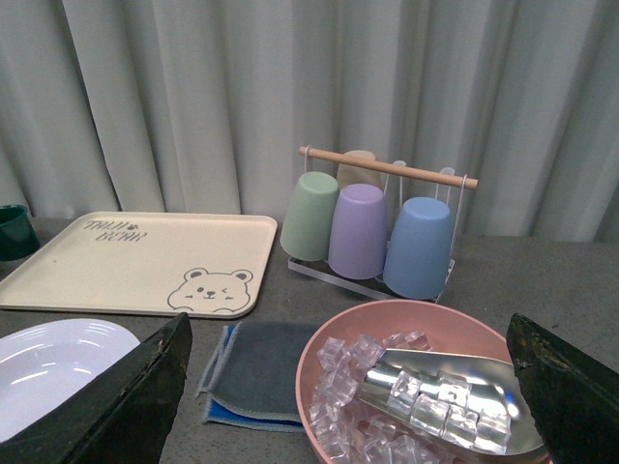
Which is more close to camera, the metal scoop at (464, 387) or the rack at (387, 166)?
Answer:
The metal scoop
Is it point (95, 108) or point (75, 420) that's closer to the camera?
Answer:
Point (75, 420)
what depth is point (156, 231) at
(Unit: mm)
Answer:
698 millimeters
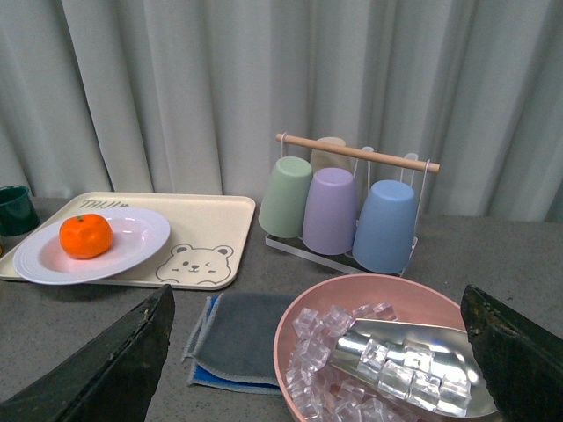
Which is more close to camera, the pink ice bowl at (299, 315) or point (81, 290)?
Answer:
The pink ice bowl at (299, 315)
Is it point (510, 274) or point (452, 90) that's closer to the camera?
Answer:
Point (510, 274)
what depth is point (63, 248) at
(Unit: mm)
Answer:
540 millimeters
